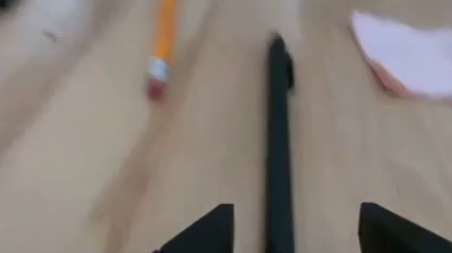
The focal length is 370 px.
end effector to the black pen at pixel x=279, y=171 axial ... 28 millimeters
